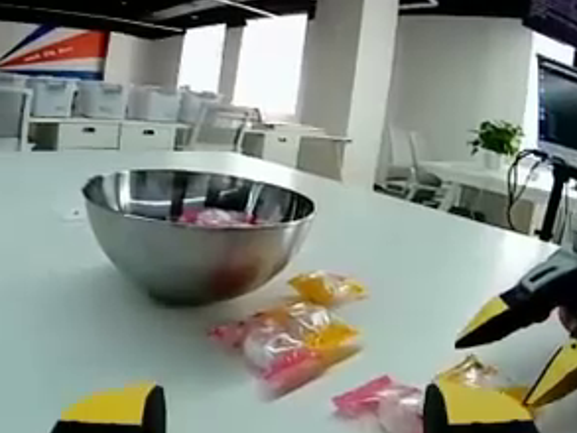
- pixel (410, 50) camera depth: 4.895 m
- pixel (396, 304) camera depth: 0.396 m
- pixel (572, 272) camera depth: 0.264 m
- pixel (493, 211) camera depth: 2.659 m
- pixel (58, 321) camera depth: 0.269 m
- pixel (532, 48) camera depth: 3.855 m
